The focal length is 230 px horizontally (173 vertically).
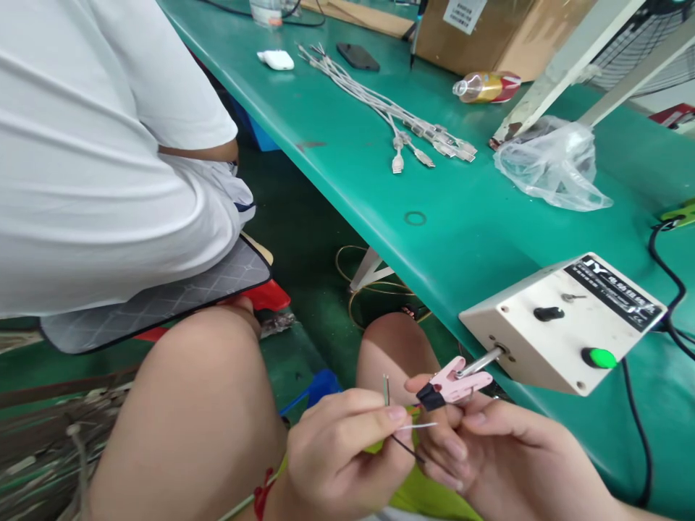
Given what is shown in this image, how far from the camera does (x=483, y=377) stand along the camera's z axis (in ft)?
0.507

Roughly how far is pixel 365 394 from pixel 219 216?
0.414 meters

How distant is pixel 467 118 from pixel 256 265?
700 millimetres

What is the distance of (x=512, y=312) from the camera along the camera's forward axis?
161 millimetres

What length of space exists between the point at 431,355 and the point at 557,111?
104.1 centimetres

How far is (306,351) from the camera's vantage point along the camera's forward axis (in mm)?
909

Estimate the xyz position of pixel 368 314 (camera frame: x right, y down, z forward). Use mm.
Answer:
(100, 314, 995)

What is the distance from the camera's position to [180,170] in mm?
394

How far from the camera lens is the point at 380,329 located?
42.7cm

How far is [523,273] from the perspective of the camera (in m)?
0.246

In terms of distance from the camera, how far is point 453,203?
12.09 inches

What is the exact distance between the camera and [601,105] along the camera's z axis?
45.0cm

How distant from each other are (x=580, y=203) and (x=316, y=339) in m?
0.967

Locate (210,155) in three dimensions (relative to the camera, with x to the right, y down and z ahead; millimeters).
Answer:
(-201, -208, 367)

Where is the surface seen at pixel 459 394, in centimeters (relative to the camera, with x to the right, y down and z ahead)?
(8.1, 12.7, 15.3)

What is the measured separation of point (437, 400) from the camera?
0.152 meters

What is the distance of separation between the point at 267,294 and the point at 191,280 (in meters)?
0.382

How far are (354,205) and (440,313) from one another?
20.0 centimetres

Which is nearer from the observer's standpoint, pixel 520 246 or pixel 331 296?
pixel 520 246
